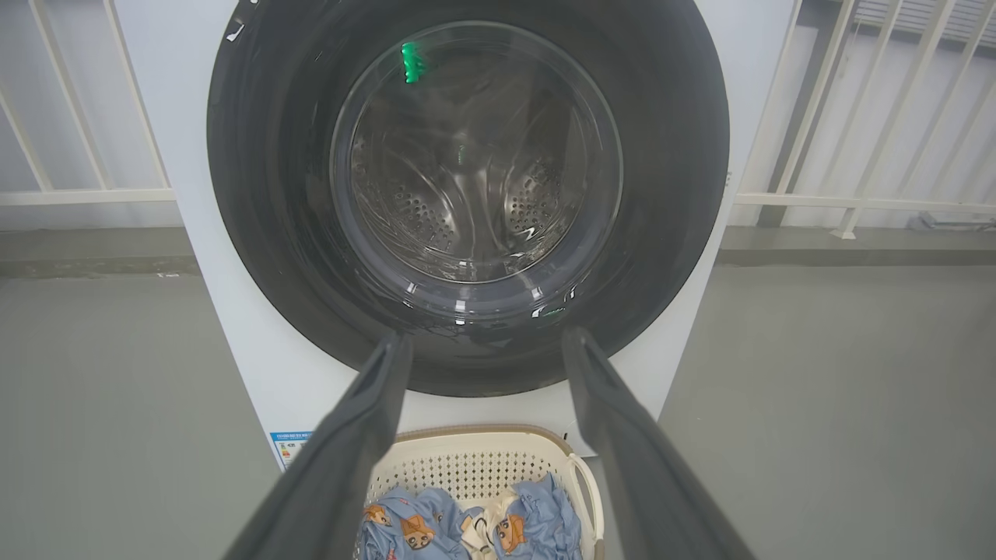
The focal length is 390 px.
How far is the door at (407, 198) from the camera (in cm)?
36.4
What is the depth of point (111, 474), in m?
0.570
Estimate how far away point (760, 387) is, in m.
0.808
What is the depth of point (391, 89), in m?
0.361
